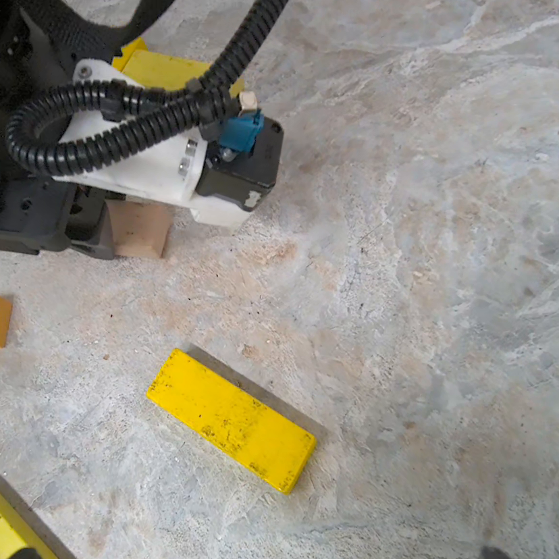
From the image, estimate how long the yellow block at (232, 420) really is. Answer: 91 millimetres
